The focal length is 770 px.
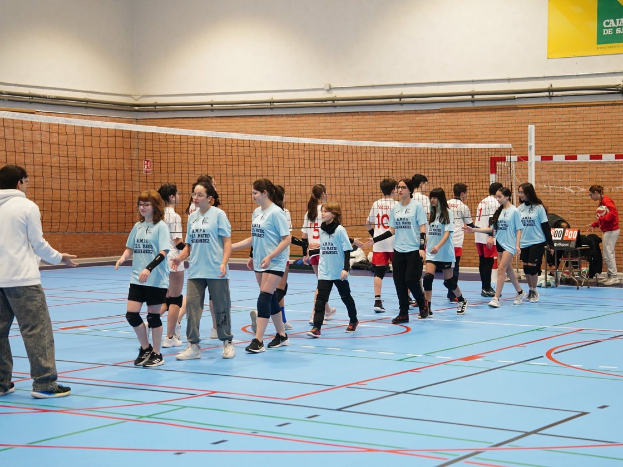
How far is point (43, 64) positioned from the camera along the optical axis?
20.1 meters

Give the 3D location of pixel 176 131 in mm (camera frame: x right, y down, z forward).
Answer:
(-1987, -1503, 11349)

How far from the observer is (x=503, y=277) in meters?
12.2

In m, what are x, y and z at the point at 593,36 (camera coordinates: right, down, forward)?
(6.19, -4.32, 16.90)

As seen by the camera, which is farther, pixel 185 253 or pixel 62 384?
pixel 185 253

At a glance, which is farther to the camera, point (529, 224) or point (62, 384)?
point (529, 224)

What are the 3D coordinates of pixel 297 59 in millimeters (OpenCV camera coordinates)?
(-358, -4581, 20250)

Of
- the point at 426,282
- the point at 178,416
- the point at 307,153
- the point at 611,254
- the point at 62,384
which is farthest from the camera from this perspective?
the point at 307,153

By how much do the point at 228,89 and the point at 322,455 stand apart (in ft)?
56.8

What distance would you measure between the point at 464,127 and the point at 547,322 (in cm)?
862

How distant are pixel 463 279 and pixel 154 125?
10.3 meters

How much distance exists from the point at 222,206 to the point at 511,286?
27.1ft

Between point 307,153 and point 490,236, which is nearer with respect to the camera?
point 490,236

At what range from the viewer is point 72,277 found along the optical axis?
1790cm

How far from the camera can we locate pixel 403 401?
20.7 ft

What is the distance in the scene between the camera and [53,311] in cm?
1217

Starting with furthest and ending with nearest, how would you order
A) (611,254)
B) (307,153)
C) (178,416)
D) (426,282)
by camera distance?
1. (307,153)
2. (611,254)
3. (426,282)
4. (178,416)

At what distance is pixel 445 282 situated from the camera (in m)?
12.2

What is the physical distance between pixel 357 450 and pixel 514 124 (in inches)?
556

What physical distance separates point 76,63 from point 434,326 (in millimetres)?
14435

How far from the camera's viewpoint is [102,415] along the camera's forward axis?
5.88m

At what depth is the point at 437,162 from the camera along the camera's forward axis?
18.4 m

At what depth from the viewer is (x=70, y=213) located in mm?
19335
